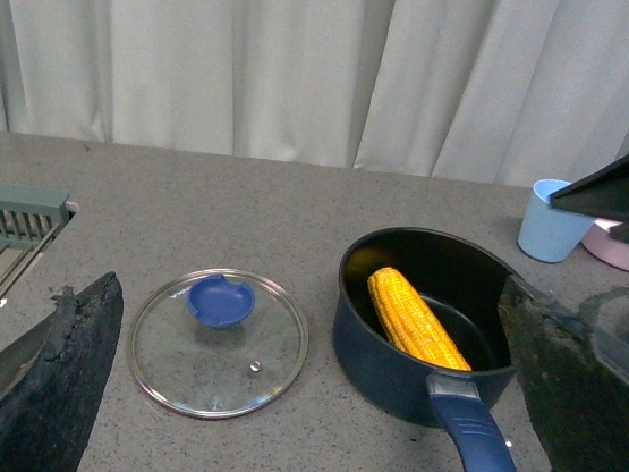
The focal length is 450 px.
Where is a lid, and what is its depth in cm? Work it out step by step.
Position in the image: (219, 372)
Edge pixels: (129, 343), (307, 343)
Apparent size = 307 - 129 = 178 px
True size ≈ 16.5 cm
Distance from the camera = focal length × true size / apparent size = 450 × 16.5 / 178 = 41.7 cm
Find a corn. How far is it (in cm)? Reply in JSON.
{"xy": [410, 325], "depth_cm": 38.2}
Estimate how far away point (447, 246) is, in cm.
44.8
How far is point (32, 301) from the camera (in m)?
0.460
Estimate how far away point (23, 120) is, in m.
0.771
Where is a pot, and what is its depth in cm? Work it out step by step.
Position in the image: (459, 278)
Edge pixels: (423, 229), (424, 424)
Apparent size = √((424 - 423)² + (424 - 229)²) = 195 px
True size ≈ 17.9 cm
Distance from the camera = focal length × true size / apparent size = 450 × 17.9 / 195 = 41.3 cm
